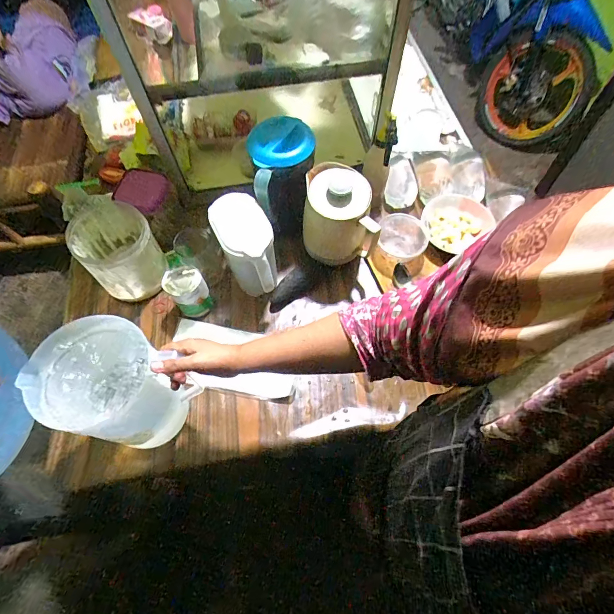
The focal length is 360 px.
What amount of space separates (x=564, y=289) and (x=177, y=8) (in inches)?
47.72

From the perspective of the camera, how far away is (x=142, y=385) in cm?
49.7

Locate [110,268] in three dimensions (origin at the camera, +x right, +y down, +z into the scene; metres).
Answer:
(-0.365, -0.071, 0.674)

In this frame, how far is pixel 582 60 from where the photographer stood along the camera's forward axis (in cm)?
143.0

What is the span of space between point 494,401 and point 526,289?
7.8cm

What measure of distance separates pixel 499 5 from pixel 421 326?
205.3 cm

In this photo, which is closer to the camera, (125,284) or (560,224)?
(560,224)

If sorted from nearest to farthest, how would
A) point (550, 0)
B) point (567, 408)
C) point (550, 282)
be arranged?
point (567, 408), point (550, 282), point (550, 0)

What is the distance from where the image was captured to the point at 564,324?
19.9cm

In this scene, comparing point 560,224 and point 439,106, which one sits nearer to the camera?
point 560,224

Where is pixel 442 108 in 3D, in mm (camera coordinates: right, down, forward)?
(357, -522, 956)

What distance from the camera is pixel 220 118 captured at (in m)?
0.881

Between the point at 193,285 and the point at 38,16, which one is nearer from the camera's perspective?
the point at 193,285

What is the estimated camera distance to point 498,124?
5.581 feet

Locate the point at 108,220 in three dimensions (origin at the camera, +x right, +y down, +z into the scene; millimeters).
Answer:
(-408, -177, 745)

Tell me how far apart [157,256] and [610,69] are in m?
1.878

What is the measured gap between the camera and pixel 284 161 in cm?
64.4

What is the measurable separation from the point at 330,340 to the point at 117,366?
0.988 feet

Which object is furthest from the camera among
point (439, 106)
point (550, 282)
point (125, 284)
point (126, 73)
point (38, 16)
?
point (38, 16)

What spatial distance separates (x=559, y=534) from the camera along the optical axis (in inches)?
6.80

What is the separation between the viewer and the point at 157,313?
77.5 cm

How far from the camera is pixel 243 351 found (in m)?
0.482

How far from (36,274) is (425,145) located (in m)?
1.684
